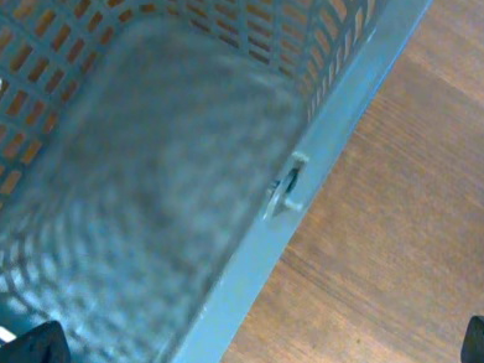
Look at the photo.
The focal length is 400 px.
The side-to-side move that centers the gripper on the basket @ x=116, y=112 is 16.2 cm to the left.
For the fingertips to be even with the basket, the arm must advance 35.1 cm.
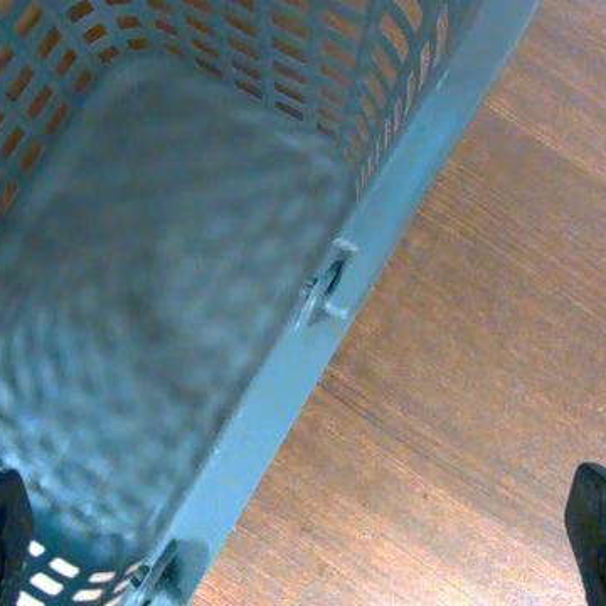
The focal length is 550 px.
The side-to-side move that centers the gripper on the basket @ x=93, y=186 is 16.5 cm to the left.
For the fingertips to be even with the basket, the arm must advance 35.2 cm.
